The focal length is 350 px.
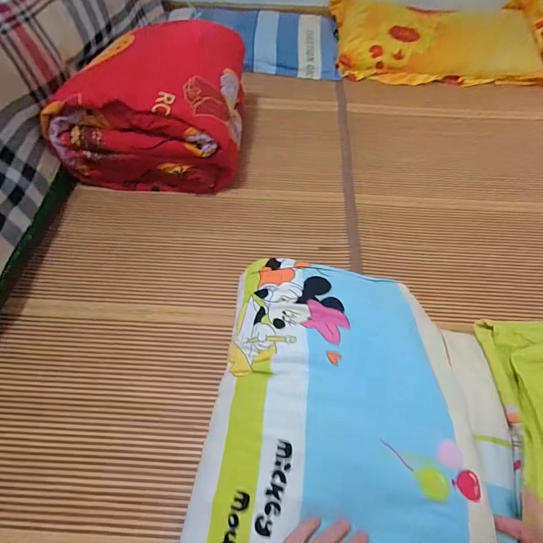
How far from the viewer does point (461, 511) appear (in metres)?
0.38

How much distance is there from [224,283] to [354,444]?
1.891ft

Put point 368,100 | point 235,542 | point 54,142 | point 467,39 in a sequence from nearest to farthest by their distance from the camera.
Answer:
point 235,542, point 54,142, point 368,100, point 467,39

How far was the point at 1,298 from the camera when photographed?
0.76 m

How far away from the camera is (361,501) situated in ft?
1.28

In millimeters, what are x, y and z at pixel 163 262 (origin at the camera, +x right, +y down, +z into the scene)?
(-270, -22, 881)

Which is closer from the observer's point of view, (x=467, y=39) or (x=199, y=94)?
(x=199, y=94)

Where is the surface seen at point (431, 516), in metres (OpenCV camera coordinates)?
(0.178, 0.273, 0.377)

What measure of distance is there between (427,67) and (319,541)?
1.40m

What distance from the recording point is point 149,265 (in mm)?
872

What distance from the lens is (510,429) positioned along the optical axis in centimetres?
47.7

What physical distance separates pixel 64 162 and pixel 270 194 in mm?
501

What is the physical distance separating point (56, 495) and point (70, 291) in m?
0.40

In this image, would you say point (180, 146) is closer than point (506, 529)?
No

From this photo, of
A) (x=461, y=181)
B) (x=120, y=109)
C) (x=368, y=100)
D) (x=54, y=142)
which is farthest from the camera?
(x=368, y=100)

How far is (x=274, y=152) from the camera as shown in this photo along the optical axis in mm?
1009

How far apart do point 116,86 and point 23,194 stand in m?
0.30

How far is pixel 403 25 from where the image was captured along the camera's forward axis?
4.099 feet

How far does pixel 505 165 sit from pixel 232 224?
2.469 feet

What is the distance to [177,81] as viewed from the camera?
820 millimetres

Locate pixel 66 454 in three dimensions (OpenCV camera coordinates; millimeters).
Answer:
(-405, 361, 693)

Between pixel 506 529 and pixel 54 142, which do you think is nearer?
pixel 506 529

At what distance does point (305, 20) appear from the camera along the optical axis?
127.8cm
